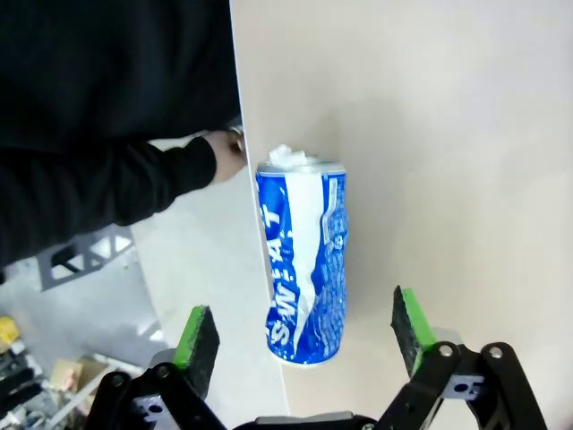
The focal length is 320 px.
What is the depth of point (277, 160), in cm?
16.4
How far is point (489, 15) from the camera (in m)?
0.139
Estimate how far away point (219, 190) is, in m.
1.215
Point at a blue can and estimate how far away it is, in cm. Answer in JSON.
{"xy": [304, 260], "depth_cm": 16.9}
